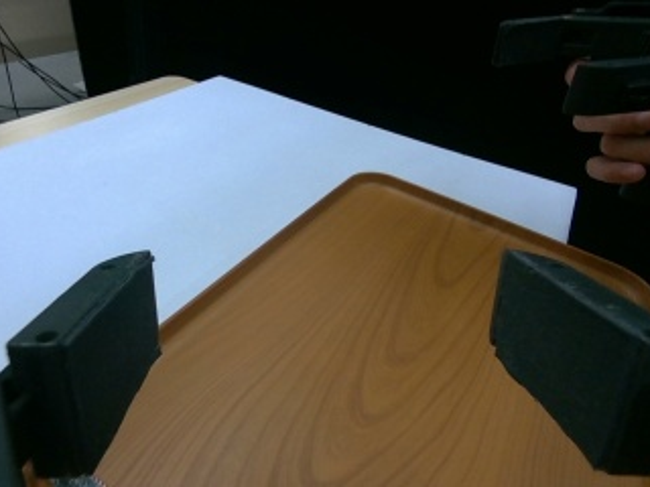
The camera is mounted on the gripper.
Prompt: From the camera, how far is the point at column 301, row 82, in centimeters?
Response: around 102.8 centimeters

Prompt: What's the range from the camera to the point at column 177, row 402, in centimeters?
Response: around 22.6 centimeters

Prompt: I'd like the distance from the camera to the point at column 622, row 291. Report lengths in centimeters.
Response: around 38.5 centimeters

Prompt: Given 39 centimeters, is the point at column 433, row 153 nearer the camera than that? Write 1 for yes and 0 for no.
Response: 0

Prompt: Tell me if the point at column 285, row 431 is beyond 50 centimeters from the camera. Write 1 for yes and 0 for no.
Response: 0

